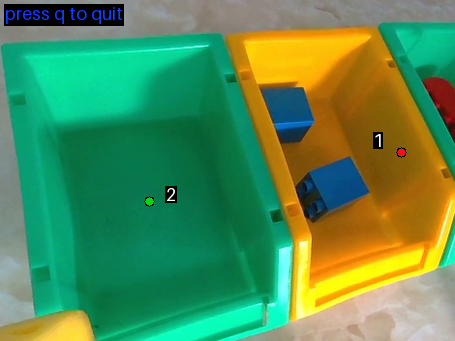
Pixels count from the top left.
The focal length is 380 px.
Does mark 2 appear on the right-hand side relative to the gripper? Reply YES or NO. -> NO
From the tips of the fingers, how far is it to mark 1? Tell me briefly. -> The gap between the jaw tips and mark 1 is about 21.2 cm.
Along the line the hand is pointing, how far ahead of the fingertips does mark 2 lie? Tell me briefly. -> Along the tool axis, mark 2 sits beyond the tool tip by 16.6 cm.
